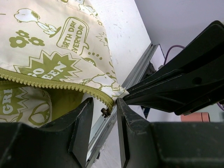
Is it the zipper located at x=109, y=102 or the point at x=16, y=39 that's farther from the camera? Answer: point at x=16, y=39
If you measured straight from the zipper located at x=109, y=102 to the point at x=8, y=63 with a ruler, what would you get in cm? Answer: 10.9
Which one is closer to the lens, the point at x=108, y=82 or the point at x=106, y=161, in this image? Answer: point at x=108, y=82
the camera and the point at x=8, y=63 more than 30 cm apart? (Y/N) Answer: N
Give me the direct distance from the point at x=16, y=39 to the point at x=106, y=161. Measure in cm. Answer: 26.5
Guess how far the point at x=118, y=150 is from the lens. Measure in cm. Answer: 31.6
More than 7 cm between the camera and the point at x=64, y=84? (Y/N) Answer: Y
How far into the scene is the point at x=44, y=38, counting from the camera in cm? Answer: 18.8
